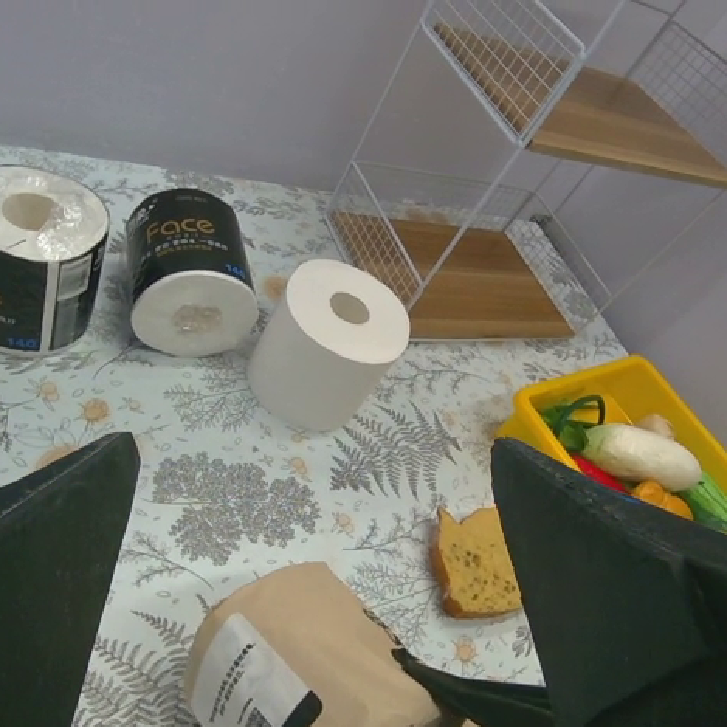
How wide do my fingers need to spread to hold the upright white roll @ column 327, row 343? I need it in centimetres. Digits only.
9.9
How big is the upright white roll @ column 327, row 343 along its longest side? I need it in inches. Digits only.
5.7
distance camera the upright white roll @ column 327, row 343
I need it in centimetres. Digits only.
45.6
